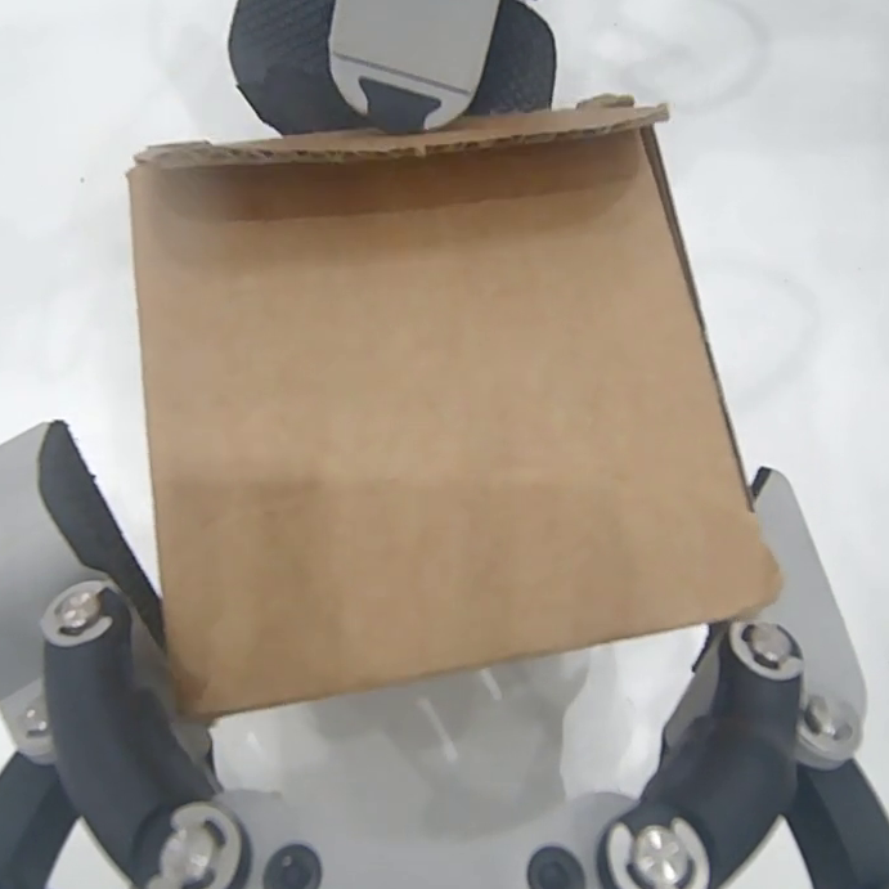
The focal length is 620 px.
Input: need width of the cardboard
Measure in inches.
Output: 3.2 inches
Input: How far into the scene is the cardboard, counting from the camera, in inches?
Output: 3.4 inches
